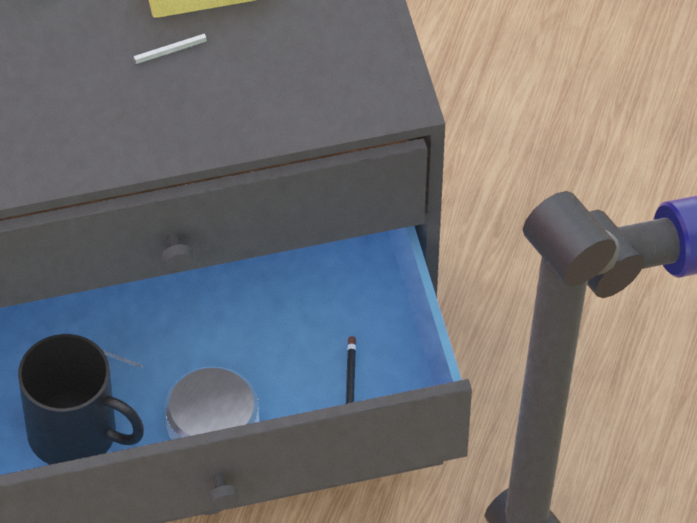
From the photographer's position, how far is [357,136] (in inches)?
111.85

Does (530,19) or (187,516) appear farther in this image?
(530,19)

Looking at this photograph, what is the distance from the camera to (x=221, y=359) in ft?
9.92

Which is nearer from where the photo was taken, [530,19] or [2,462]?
[2,462]

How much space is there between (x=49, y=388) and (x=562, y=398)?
1.540 ft

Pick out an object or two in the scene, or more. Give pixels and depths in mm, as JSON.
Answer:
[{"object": "pen", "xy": [351, 370], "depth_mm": 3008}]

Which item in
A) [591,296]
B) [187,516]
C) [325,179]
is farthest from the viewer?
[591,296]

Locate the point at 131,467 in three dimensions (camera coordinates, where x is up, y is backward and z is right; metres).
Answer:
(-0.180, -2.839, -0.190)

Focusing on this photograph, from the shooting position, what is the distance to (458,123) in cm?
352.6

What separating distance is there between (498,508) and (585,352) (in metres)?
0.30

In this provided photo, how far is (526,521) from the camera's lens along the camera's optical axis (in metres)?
3.09

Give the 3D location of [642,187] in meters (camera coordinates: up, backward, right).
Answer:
(0.079, -3.480, 0.314)

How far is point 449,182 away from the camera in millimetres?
3482

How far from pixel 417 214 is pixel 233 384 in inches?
9.06

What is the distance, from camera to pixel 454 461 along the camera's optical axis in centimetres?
328.9

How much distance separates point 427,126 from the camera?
9.343 ft

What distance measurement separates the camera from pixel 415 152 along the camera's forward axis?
9.360 feet

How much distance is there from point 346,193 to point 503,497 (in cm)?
40.4
